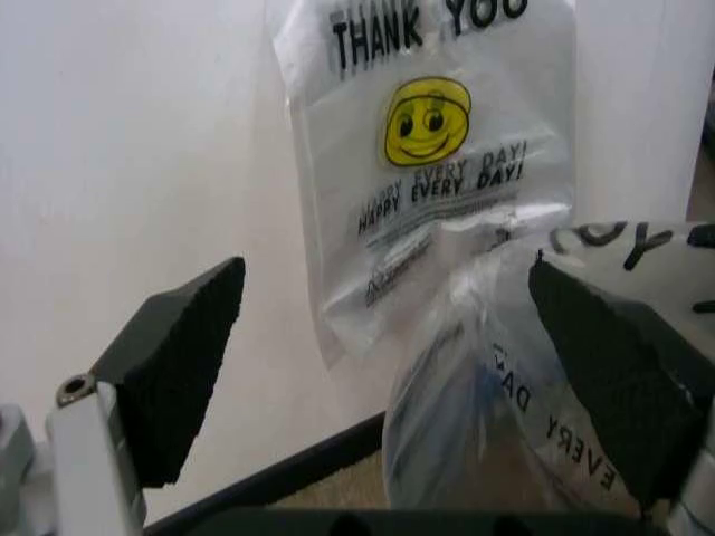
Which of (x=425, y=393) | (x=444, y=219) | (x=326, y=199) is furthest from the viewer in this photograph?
(x=444, y=219)

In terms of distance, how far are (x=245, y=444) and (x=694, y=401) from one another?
1.683 ft

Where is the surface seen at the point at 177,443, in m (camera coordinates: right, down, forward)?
(-0.041, 0.030, 0.083)

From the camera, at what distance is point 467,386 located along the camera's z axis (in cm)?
28.5

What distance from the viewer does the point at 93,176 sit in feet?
1.166

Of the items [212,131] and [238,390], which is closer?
[212,131]

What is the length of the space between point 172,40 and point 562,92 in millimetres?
403

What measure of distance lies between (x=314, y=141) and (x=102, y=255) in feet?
0.817

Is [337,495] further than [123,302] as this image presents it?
Yes

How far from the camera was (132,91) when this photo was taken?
0.345 metres

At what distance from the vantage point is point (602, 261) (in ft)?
0.819

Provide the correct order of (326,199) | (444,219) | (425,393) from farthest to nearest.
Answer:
(444,219), (326,199), (425,393)

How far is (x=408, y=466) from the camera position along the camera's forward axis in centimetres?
24.1

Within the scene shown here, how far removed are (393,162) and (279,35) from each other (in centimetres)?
17.2

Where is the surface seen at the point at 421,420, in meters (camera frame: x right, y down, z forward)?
(0.047, 0.081, 0.257)

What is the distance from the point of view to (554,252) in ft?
0.862

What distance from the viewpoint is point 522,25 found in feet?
1.214

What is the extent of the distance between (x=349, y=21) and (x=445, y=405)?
26.8 cm

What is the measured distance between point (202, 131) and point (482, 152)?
30.9 cm

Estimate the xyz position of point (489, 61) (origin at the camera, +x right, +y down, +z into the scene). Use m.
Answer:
(0.143, -0.167, 0.386)

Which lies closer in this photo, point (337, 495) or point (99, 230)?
point (99, 230)

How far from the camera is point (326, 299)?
0.387 m

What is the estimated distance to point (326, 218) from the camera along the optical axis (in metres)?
0.360
